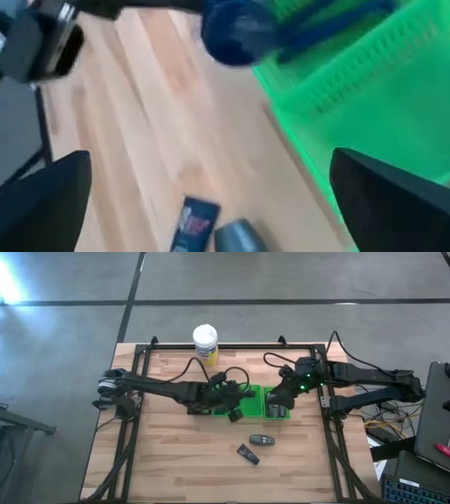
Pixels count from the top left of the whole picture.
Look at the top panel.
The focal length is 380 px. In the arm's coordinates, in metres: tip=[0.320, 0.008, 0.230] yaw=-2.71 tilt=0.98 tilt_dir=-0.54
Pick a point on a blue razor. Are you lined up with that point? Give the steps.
Blue razor: pixel (345, 20)
Where the gripper would land, going straight down: (407, 229)
Offset right in the image ≈ -0.010 m
Offset up in the image ≈ 0.177 m
Image right, in the arm's axes = (cos(yaw), sin(yaw)) = (cos(-2.71), sin(-2.71)) = (-0.908, -0.418)
Image up, in the arm's axes = (-sin(yaw), cos(yaw)) = (0.418, -0.908)
Move = offset right × image right + offset up × image up = -0.010 × (-0.908, -0.418) + 0.177 × (0.418, -0.908) = (0.083, -0.157) m
Target = tip + move = (0.320, 0.008) + (0.083, -0.157) = (0.403, -0.149) m
Distance to move = √(0.083² + (-0.157)²) = 0.178 m
Lined up (within 0.02 m)? 0.178 ≥ 0.02, so no
